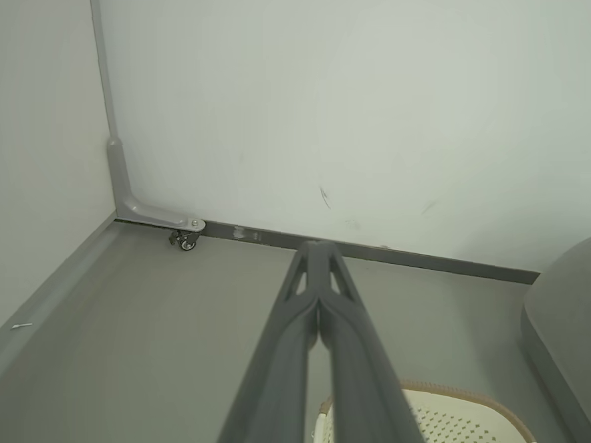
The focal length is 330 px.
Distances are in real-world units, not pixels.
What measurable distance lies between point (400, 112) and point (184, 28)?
44.8cm

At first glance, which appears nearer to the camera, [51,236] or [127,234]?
[51,236]

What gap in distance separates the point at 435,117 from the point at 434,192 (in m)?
0.184

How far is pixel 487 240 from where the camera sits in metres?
0.812

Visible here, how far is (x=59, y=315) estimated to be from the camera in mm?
634

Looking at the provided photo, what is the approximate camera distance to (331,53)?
604 mm

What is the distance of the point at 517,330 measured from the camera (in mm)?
736

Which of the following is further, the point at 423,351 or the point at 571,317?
the point at 423,351

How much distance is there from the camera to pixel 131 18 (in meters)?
0.600

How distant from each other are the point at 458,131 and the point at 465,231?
0.275m

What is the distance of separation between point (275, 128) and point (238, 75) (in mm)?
128

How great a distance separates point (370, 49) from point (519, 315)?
0.727m

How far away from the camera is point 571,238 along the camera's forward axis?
78.6 cm

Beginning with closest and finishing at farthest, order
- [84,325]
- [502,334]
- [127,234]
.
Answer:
[84,325] → [502,334] → [127,234]

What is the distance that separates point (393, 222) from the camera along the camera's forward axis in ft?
2.642

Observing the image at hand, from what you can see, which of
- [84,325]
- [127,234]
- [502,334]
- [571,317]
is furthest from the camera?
[127,234]

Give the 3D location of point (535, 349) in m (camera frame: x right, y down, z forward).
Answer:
(0.480, 0.258, 0.617)

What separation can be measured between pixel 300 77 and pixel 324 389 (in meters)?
0.574

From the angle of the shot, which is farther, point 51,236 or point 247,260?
point 247,260

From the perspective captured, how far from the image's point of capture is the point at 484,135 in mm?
660

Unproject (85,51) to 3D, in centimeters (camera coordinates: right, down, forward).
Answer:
(-36.9, -30.0, 57.9)

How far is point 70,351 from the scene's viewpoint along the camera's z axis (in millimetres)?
582

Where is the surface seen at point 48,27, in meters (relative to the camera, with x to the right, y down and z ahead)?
(-0.373, -0.294, 0.491)
